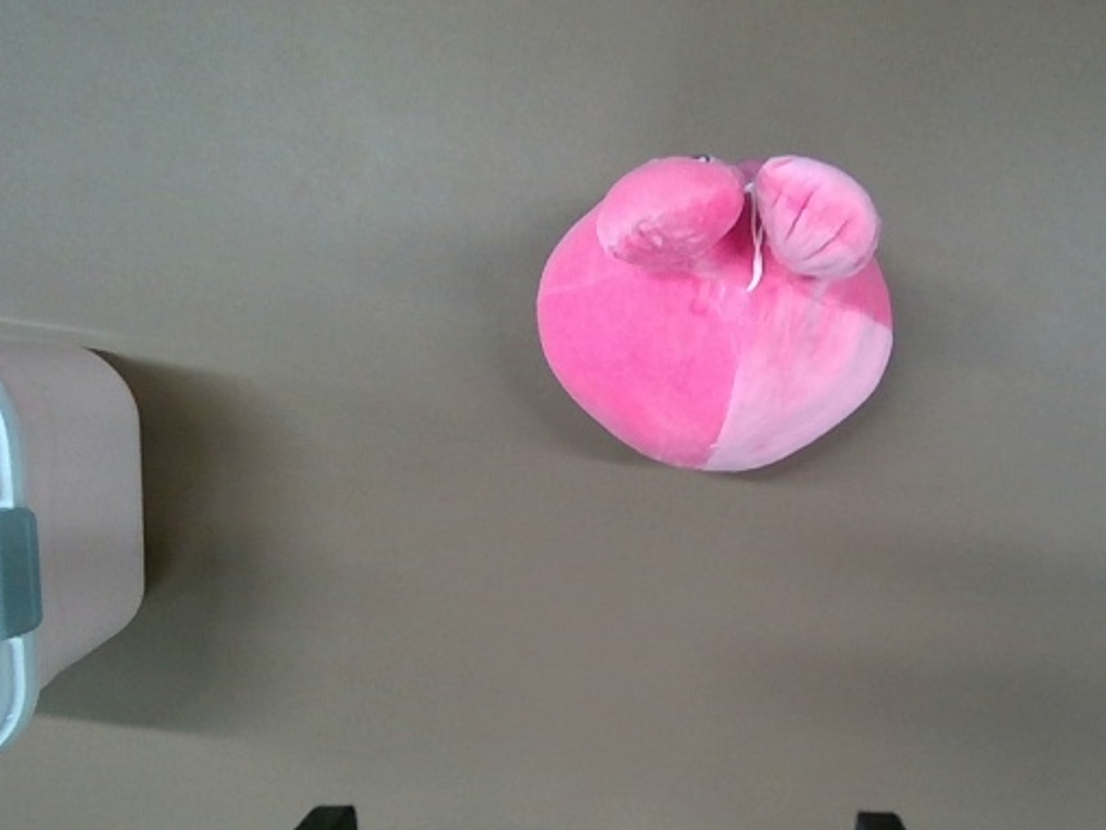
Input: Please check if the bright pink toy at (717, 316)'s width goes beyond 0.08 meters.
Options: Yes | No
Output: Yes
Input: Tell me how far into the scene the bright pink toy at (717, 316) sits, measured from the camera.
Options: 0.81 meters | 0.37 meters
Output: 0.37 meters
